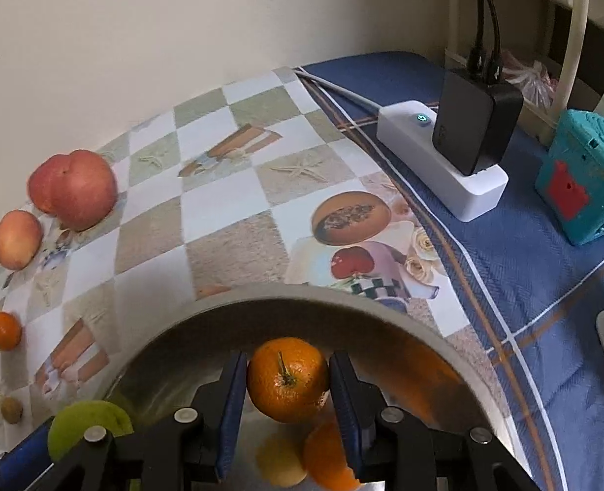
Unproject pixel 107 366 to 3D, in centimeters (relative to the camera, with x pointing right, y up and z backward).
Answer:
(-13.9, -8.3, -17.1)

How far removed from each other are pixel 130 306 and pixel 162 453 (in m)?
0.165

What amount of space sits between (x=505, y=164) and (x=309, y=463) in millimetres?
277

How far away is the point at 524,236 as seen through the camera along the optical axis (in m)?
0.180

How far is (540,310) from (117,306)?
0.294 meters

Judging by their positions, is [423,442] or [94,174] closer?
[423,442]

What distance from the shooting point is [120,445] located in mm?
58

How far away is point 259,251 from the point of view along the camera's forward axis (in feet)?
0.643

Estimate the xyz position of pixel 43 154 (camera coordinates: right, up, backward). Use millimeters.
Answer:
(-374, 150, -310)

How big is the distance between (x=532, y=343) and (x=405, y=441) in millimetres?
132

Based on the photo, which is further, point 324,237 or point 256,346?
point 324,237

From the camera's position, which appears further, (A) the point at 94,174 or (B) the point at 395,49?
(B) the point at 395,49

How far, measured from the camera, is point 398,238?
0.185 metres

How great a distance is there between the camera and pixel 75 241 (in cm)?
25.0

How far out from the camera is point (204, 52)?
317 millimetres

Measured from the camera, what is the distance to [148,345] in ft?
0.480

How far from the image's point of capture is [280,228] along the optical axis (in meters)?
0.202

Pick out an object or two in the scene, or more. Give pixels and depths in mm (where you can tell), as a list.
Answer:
- held green fruit (89, 428)
- orange (289, 379): 109 mm
- white power strip (444, 160): 194 mm
- bowl (286, 295): 151 mm
- small yellow fruit (281, 460): 115 mm
